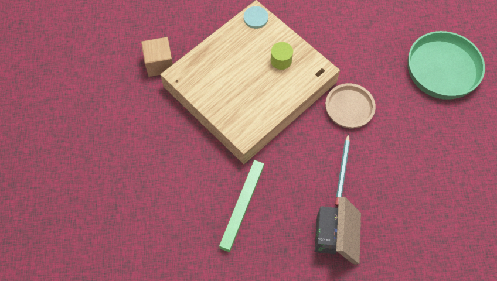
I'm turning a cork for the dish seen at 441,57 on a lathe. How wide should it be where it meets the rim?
121 millimetres
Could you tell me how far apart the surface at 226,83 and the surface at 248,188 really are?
176 millimetres
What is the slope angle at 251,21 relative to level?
1°
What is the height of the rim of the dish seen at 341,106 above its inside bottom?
9 millimetres
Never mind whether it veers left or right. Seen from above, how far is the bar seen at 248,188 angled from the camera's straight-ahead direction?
20°
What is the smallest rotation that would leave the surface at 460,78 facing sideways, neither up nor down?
90°
